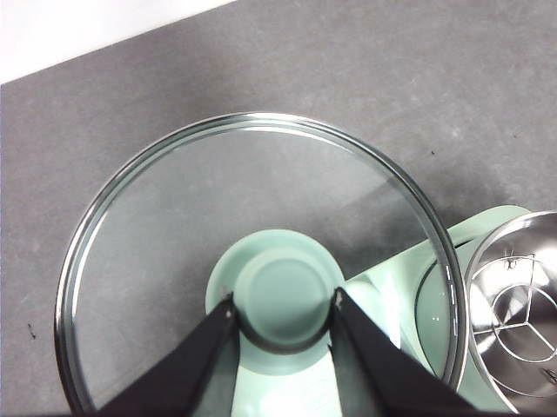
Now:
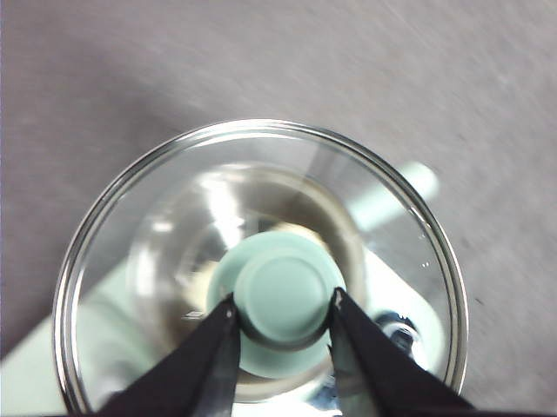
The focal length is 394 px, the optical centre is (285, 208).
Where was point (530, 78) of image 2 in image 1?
out of view
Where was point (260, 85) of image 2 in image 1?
[520, 136]
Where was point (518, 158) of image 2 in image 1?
out of view
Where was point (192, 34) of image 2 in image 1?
[467, 71]
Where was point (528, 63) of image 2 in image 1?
out of view
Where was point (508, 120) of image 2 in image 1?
out of view
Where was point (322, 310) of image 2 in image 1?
moved
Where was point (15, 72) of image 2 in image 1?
[308, 58]
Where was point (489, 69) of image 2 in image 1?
out of view
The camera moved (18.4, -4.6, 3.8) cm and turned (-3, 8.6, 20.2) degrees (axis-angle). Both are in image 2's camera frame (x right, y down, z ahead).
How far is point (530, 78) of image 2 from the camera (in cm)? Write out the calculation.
Match in image 1: out of view, so can't triangulate
Depth by eye ~ 49.6 cm
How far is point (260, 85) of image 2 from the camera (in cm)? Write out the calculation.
Match in image 1: (520, 136)
Lens distortion: small
Corrected for the turn = (520, 136) rotated by (3, -8.6, -20.2) degrees = (410, 57)
Shift in x = 410 - 260 = 150 px
Pixels from centre = 410 - 285 = 125 px
Depth = (focal length * move right - pixels from centre * move ahead) / shift = (394 * 18.4 - 125 * 3.8) / 150 = (7249.6 - 475) / 150 = 6774.6 / 150 = 45.2 cm
